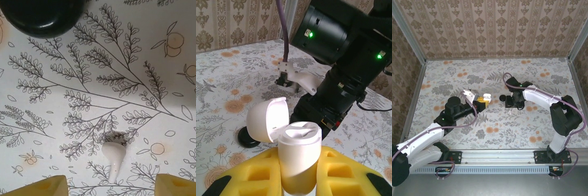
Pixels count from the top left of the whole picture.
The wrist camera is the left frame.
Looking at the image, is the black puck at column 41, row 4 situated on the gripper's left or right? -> left
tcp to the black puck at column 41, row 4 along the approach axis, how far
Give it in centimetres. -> 4.8 cm
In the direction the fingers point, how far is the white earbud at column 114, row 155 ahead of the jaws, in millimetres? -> 45 mm
